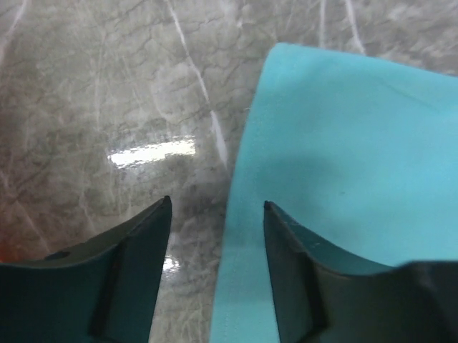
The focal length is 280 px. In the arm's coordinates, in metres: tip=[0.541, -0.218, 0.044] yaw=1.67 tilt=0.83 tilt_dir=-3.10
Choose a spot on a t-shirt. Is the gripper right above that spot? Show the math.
T-shirt: pixel (343, 143)
Where the gripper would land: (216, 199)
Offset right in the image ≈ 0.076 m
Offset up in the image ≈ 0.036 m
Image right, in the arm's axes = (cos(yaw), sin(yaw)) = (cos(1.67), sin(1.67)) = (-0.099, 0.995)
Image up, in the arm's axes = (-sin(yaw), cos(yaw)) = (-0.995, -0.099)
Move = offset right · image right + offset up · image up = 0.076 · (-0.099, 0.995) + 0.036 · (-0.995, -0.099) = (-0.043, 0.072) m
Goal = tip + move = (0.541, -0.218) + (-0.043, 0.072) = (0.498, -0.146) m
Distance to move = √((-0.043)² + 0.072²) = 0.084 m
Lined up (within 0.02 m)? 0.084 ≥ 0.02, so no
